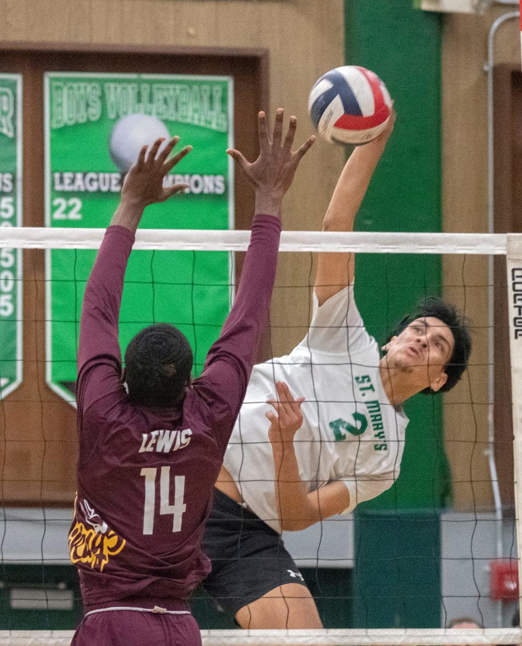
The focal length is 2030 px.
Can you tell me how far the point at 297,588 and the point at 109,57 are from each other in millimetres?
5914

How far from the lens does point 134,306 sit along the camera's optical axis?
1348cm

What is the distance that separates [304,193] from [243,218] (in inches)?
18.2

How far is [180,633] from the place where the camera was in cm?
569

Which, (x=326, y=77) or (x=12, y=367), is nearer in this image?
(x=326, y=77)

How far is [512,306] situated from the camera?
8070 millimetres

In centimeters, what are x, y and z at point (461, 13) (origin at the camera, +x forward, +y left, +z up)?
(1362, -135, 208)

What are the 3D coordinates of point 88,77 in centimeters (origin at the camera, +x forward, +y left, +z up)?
(1330, 113, 161)

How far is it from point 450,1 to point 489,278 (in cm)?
186

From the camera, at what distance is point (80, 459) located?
224 inches

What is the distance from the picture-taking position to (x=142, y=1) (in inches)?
523

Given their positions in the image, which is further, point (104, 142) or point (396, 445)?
point (104, 142)

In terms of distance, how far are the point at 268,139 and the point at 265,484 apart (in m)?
2.56

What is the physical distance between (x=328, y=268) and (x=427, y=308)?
66 cm

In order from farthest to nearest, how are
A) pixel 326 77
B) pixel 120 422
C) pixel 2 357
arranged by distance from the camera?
pixel 2 357 → pixel 326 77 → pixel 120 422

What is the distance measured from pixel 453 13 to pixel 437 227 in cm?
144

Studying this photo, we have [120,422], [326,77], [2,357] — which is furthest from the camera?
[2,357]

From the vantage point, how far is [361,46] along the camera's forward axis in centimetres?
1350

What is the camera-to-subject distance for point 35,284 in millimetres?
13211

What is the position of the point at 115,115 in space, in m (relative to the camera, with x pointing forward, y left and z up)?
(13.34, 0.96, 1.37)

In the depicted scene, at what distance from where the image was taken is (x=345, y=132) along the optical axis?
7918 millimetres

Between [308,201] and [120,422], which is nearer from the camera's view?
[120,422]

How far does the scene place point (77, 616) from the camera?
1302cm
